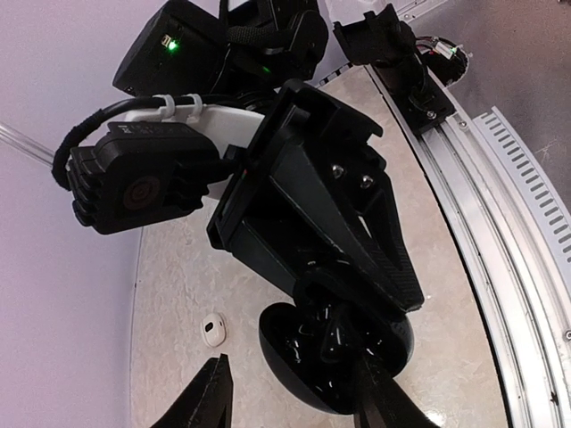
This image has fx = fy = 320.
point 357,341 depth (from camera) (cm): 9.4
depth reading for point 74,391 (cm): 50.1
shallower of point 426,188 and point 268,147: point 268,147
camera-to-point 169,253 distance (cm): 67.8
line length point 147,242 to point 426,188 (cm): 69.0
true distance point 74,391 to point 357,341 (cm): 72.1
depth reading for point 326,143 (cm): 14.0
point 326,143 ↔ point 169,253 distance (cm): 61.9
